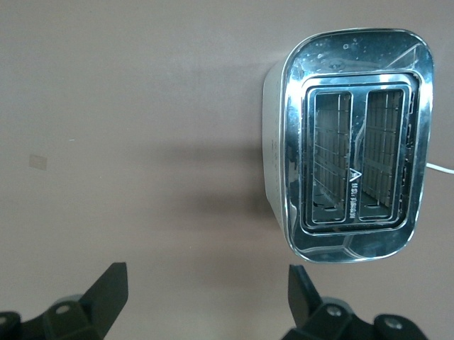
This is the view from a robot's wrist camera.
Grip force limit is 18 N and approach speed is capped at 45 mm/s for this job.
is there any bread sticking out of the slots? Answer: No, the slots look empty.
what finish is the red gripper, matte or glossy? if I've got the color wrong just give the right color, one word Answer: Black
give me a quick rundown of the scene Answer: A two-slot toaster with a shiny metal top and a pale body sits on a plain light surface, with a white cord running off to the right. Two black gripper fingers come in from the bottom edge. The rest of the surface is mostly bare apart from soft shadows and a faint tan mark on the left.
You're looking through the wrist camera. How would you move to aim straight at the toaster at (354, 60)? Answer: 13.3 centimetres to the right; 15.4 centimetres up
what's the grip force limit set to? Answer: The grip force limit is 18 N.
